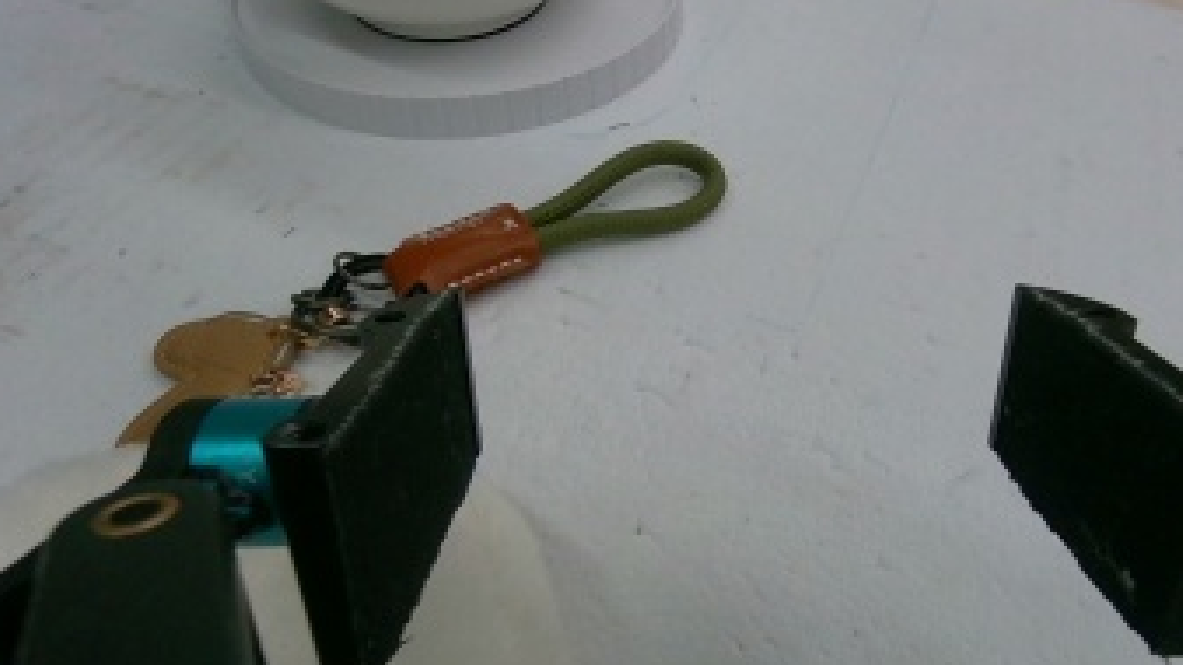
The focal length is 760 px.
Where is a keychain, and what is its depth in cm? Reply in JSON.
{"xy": [225, 355], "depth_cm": 18.4}
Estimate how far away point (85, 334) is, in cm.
19.4
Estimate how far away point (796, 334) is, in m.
0.203
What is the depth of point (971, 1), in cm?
32.2
